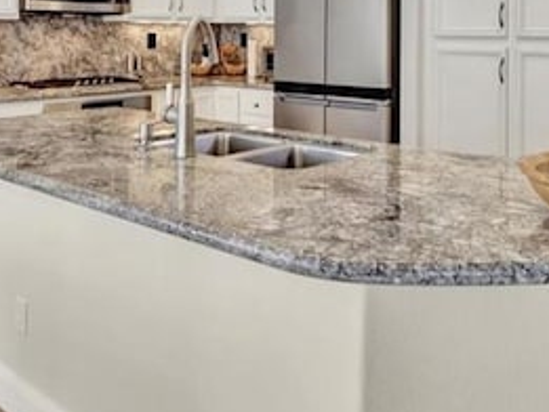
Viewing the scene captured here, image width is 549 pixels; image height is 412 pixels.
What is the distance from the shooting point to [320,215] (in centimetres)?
140

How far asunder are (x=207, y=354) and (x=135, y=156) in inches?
25.4

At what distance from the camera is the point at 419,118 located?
4066 millimetres

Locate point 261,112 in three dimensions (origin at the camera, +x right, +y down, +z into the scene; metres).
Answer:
(-0.08, -0.66, 4.98)

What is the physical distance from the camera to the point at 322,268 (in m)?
1.13

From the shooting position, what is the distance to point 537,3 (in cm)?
353

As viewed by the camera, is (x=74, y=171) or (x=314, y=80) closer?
(x=74, y=171)

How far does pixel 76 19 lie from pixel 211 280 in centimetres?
384

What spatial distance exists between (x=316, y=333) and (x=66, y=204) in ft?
3.28

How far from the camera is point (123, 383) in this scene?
2.00 m

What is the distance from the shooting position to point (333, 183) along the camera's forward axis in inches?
66.8

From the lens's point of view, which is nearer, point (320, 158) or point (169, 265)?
point (169, 265)

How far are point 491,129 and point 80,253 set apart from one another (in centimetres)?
250

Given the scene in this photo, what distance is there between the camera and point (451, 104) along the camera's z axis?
3.96m

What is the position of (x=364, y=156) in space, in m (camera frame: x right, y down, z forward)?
(0.27, -0.15, 2.10)

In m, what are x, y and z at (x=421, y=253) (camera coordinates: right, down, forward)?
(0.24, 0.07, 1.15)

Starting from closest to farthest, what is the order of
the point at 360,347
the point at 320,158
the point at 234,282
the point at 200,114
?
the point at 360,347 → the point at 234,282 → the point at 320,158 → the point at 200,114

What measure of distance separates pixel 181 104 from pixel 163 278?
539mm

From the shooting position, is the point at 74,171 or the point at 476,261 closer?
the point at 476,261

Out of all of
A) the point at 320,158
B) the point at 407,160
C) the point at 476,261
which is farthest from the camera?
the point at 320,158

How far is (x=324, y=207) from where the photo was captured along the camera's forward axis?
1.47 metres

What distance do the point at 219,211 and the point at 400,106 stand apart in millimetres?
2850

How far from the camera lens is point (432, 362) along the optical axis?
1.38 m
